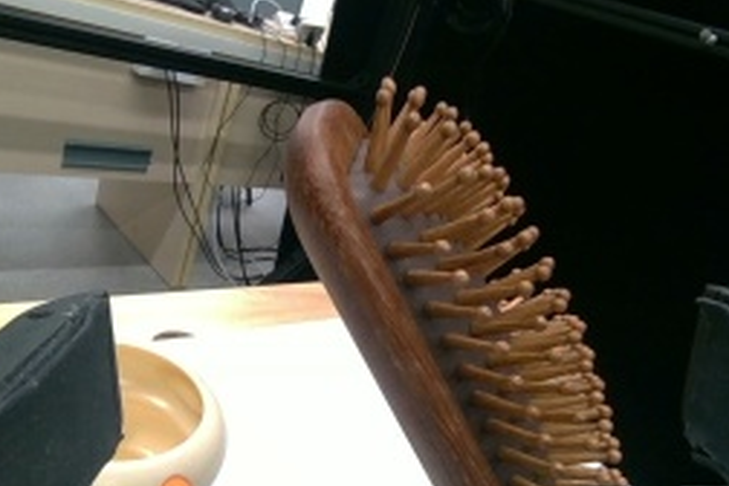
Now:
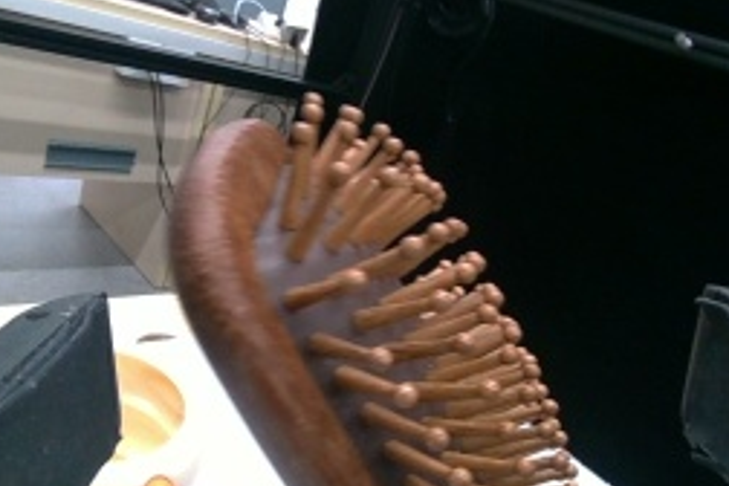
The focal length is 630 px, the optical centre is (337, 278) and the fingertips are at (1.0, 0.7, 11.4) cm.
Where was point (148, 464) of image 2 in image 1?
[166, 463]
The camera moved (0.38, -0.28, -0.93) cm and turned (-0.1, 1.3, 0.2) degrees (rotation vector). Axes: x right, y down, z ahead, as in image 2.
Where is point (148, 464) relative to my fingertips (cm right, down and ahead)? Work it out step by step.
Match in image 1: (166, 463)
Lens distortion: small
Without the rotation = (166, 463) rotated by (0.1, -1.3, -0.2) degrees = (151, 464)
Disparity in x = 151 - 148 = 3 px, too small to triangulate
Depth ≈ 24.2 cm
Right of the camera = (x - centre x) · depth / focal length = (148 - 337) · 24.2 / 630 = -7.3 cm
Down from the camera = (y - centre y) · depth / focal length = (464 - 278) · 24.2 / 630 = 7.1 cm
Offset = (right, down, depth) - fingertips = (-7.3, 7.1, 24.2) - (1.0, 0.7, 11.4) = (-8.3, 6.4, 12.8) cm
Between the fingers? no
